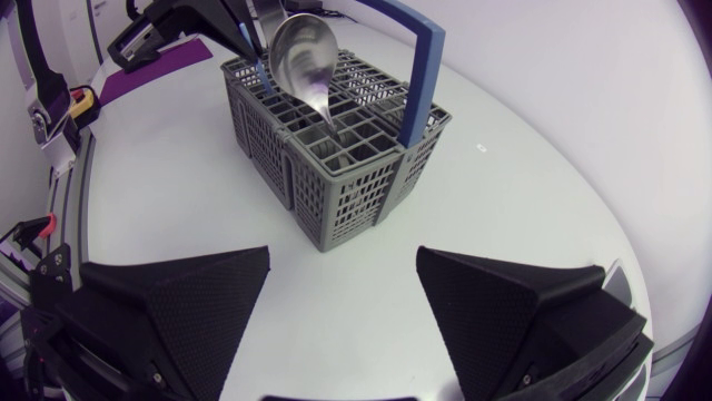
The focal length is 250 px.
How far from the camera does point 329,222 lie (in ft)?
0.657

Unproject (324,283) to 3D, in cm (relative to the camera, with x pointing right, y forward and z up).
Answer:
(-2.1, 23.0, -9.2)

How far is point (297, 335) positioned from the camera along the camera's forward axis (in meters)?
0.194

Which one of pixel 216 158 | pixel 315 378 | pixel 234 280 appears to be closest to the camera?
pixel 234 280

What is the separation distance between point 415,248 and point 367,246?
0.054m

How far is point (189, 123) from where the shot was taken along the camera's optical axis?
0.355 metres

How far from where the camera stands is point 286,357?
0.592 feet

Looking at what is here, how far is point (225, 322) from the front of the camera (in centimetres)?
6.3

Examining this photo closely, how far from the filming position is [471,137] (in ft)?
1.362

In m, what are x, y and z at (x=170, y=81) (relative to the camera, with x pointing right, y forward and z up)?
(-0.403, 0.443, 0.244)

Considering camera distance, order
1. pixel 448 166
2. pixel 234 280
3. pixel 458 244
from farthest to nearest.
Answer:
pixel 448 166
pixel 458 244
pixel 234 280

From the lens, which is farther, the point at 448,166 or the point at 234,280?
the point at 448,166

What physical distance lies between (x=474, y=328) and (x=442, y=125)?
19.0cm

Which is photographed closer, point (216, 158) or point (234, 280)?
point (234, 280)

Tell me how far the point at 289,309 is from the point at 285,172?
0.126 meters

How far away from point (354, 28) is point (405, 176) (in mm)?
773

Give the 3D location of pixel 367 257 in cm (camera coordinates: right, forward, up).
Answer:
(2.2, 25.2, -7.2)

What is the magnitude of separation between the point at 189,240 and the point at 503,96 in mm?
734

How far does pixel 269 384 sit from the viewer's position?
0.528 ft

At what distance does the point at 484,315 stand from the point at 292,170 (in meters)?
0.176

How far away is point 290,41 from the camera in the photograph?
117 millimetres

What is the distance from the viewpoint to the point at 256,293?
8.8 cm

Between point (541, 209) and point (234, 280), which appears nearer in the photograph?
point (234, 280)
